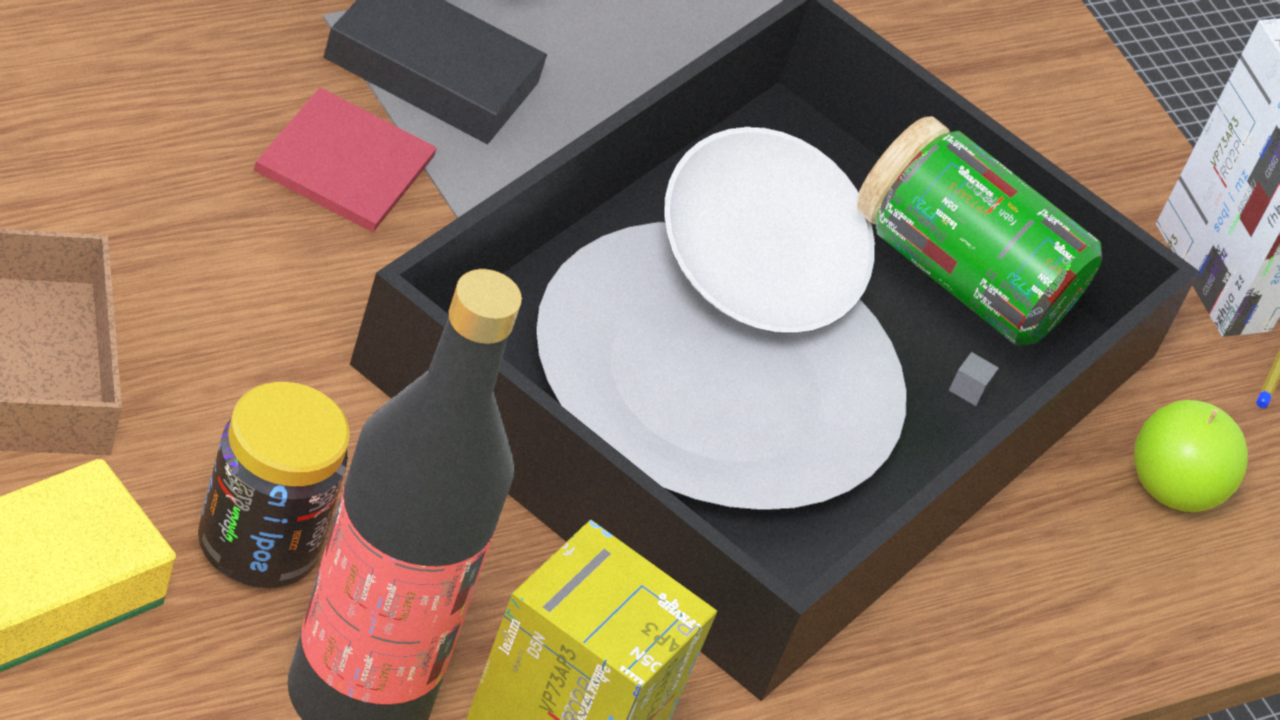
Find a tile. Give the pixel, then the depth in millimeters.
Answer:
(345, 159), 2082 millimeters

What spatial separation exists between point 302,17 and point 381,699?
0.545 m

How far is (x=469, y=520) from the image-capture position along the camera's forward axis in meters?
1.689

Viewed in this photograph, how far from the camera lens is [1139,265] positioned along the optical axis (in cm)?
211.6

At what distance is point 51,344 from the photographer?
193.8 centimetres

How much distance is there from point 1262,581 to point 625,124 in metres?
0.449

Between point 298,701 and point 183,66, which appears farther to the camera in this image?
point 183,66

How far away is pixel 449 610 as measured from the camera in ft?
5.721

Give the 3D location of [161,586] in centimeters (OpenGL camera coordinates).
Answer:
(-24.4, -11.5, -182.7)

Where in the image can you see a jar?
[979, 231]

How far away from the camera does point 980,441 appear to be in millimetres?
1961

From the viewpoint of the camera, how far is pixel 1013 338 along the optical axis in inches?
80.44

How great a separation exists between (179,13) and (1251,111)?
642 mm

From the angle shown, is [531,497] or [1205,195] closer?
[531,497]

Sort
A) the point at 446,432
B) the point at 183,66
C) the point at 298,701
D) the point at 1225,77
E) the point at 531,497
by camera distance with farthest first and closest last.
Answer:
the point at 1225,77
the point at 183,66
the point at 531,497
the point at 298,701
the point at 446,432

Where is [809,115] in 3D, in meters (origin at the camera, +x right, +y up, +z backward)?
(0.105, 0.151, -2.218)

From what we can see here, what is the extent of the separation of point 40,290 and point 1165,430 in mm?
637

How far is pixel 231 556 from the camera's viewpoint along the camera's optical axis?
6.057ft

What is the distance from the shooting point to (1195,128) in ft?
12.268
